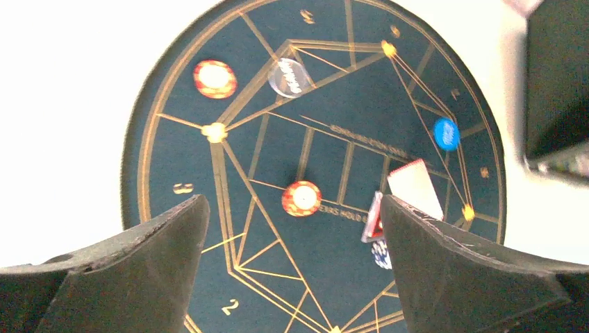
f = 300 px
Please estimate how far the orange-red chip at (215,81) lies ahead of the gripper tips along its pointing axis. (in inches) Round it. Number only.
9
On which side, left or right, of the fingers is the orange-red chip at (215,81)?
left
